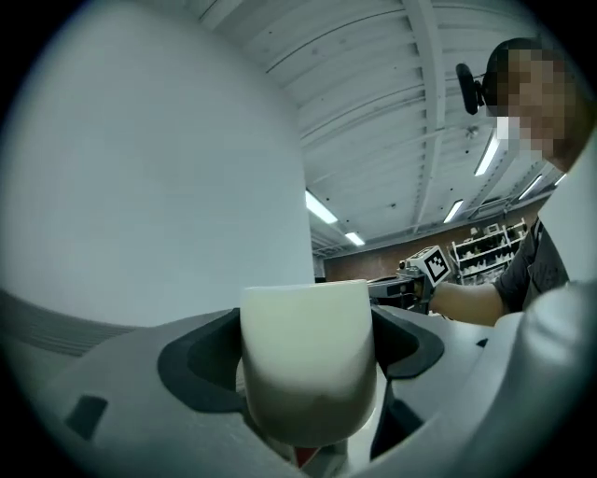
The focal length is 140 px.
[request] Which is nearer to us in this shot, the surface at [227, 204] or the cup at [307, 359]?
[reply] I'd say the cup at [307, 359].
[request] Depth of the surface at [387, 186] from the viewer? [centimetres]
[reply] Approximately 225.7cm.
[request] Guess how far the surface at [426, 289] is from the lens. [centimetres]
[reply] 21.9cm, roughly.
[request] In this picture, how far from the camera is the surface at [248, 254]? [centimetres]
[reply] Looks like 34.0cm.
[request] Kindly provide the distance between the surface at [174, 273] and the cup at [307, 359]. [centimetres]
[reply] Just about 26.8cm.
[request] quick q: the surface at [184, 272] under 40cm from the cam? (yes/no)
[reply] yes
